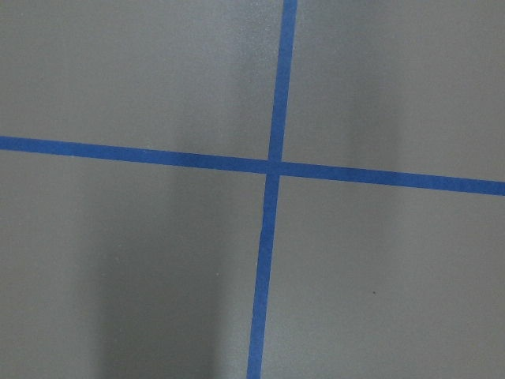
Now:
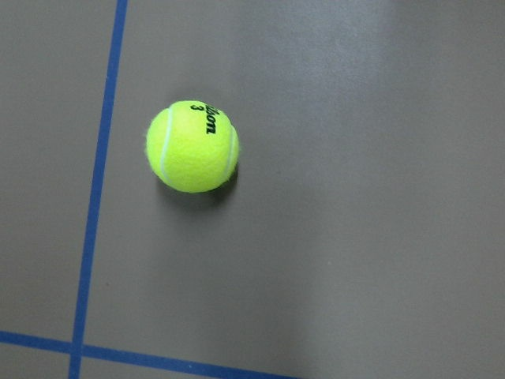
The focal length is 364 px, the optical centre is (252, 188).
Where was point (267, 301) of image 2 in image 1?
out of view
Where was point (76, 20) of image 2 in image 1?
out of view
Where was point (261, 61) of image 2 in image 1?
out of view
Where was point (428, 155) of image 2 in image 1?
out of view
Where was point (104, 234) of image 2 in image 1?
out of view
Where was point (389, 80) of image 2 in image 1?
out of view
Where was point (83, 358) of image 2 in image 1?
out of view
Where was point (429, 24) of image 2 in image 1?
out of view
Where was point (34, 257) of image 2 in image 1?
out of view
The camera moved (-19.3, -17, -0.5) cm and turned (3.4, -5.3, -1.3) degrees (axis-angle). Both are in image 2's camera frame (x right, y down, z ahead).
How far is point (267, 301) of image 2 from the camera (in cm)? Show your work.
Match in image 1: out of view, so can't triangulate
Estimated depth ≈ 30.5 cm
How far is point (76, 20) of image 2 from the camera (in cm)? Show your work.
Match in image 1: out of view, so can't triangulate
Estimated depth ≈ 33.6 cm
